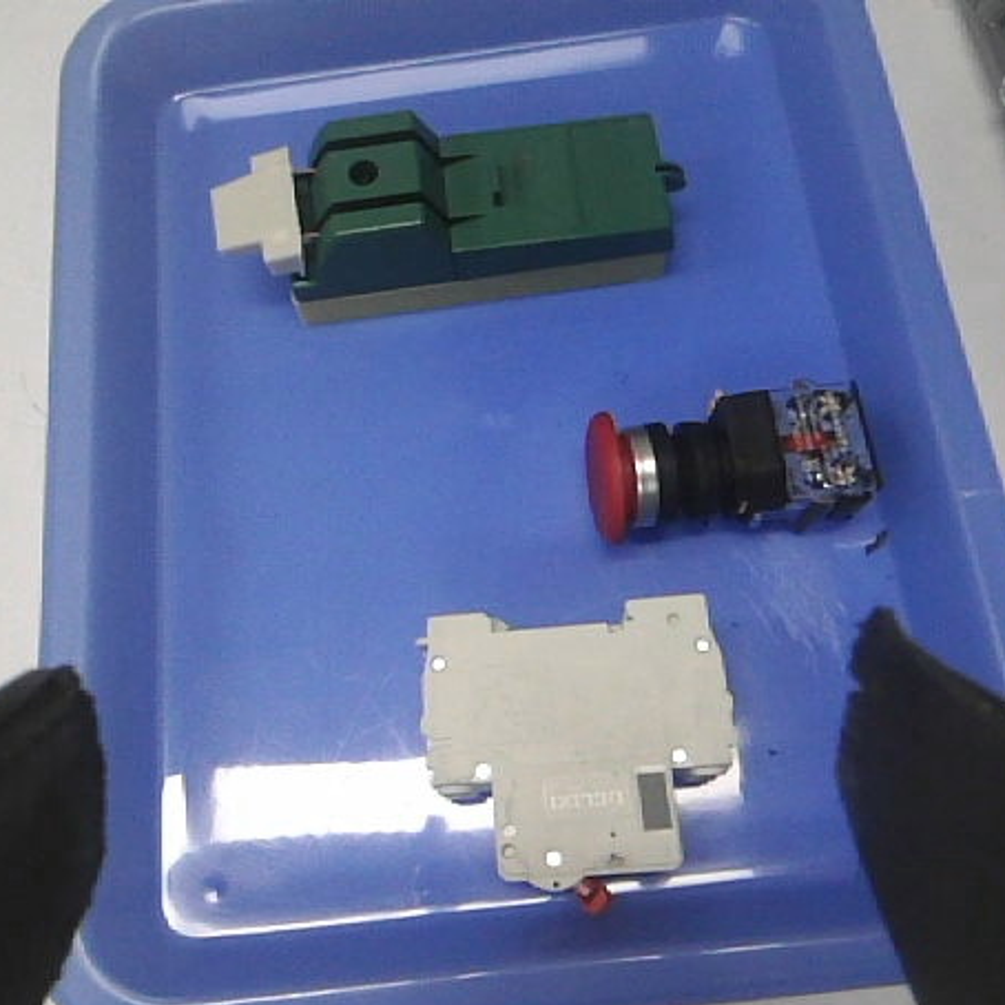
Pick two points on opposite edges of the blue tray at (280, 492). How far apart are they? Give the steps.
Physical size ≈ 26.1 cm
Edge pixels: (48, 532), (999, 489)
Size in pixels = √((999 - 48)² + (532 - 489)²) = 952 px
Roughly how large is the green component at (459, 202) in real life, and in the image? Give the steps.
Physical size ≈ 11.6 cm
Edge pixels: (301, 223), (681, 173)
Size in pixels = √((681 - 301)² + (223 - 173)²) = 383 px
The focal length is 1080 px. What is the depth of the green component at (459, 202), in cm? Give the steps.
Distance = focal length · physical size / size in pixels = 1080 · 11.6 / 383 = 32.7 cm
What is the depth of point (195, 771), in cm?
30.8
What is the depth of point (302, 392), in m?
0.35
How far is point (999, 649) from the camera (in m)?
0.28
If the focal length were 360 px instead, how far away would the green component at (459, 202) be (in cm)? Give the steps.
Distance = focal length · physical size / size in pixels = 360 · 11.6 / 383 = 10.9 cm
